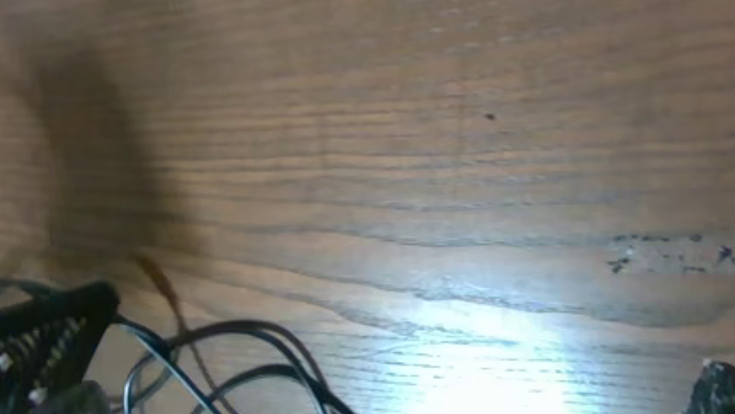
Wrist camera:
What's the z-distance of the spot at (x=315, y=61) from the camera? (in centimeters) Reply in plain English.
=> About 27.3 cm from the camera.
What's the z-distance of the spot at (x=661, y=70) from the camera? (in centimeters) Reply in plain English.
=> About 21.6 cm from the camera.
What's the z-distance of the spot at (x=544, y=157) from the camera? (in centimeters) Reply in plain English.
=> About 23.9 cm from the camera.
